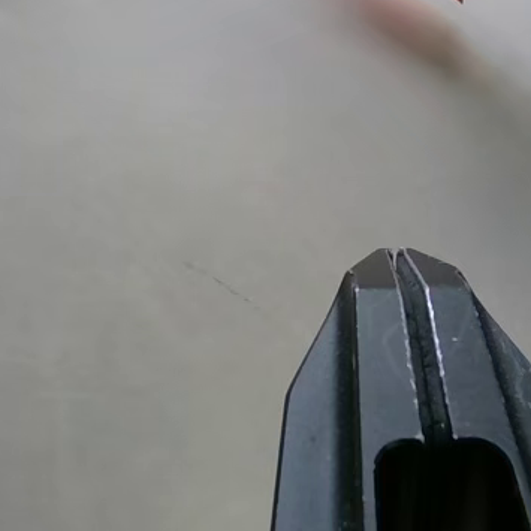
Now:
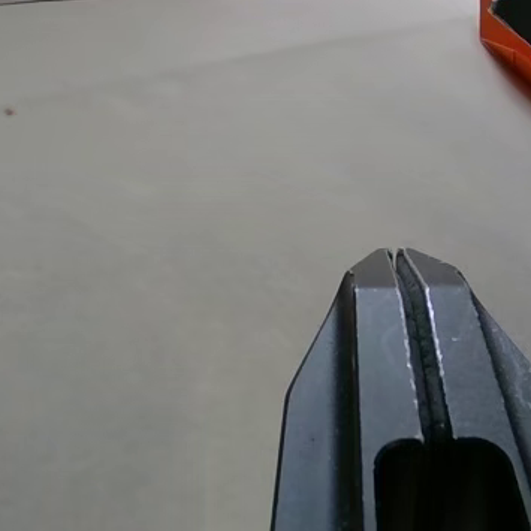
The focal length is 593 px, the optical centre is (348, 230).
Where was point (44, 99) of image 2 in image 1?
out of view
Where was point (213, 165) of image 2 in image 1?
[48, 99]
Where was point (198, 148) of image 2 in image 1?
[29, 82]
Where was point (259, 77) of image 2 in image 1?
out of view
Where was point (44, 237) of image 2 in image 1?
out of view
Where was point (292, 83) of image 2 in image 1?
[142, 3]
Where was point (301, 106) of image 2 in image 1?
[153, 28]
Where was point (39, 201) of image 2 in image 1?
out of view
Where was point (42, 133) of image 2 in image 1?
out of view
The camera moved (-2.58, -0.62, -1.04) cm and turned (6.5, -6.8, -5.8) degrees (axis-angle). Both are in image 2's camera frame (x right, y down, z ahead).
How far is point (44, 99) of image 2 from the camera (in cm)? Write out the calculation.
In image 1: out of view, so can't triangulate
Estimated depth ~ 23.5 cm
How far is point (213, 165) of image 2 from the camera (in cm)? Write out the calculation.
In image 1: (48, 99)
Lens distortion: small
Without the rotation = (48, 99) rotated by (-6.5, 6.8, 5.8) degrees = (147, 149)
Disparity in x = 147 - 213 = -66 px
Pixels from centre = 147 - 348 = -201 px
Depth = (focal length * move right - pixels from centre * move ahead) / disparity = (593 * (-2.58) - (-201) * (-1.04)) / (-66) = (-1529.94 - 209.04) / (-66) = -1738.98 / (-66) = 26.3 cm
